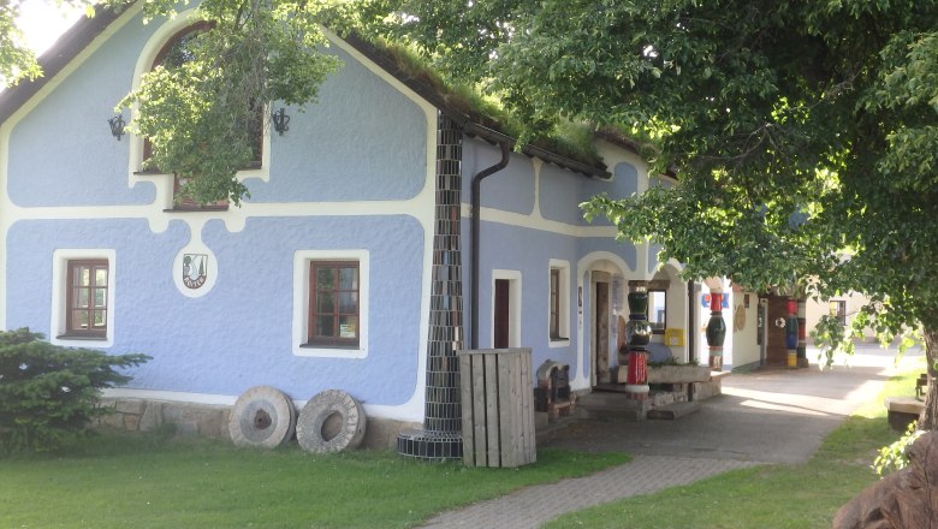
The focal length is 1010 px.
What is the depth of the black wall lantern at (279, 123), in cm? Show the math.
Endpoints: (280, 107), (280, 135)
Actual span ≈ 36.8 cm
Span in pixels = 135 - 107 = 28 px
Depth = focal length · actual span / span in pixels = 1010 · 36.8 / 28 = 1327.4 cm
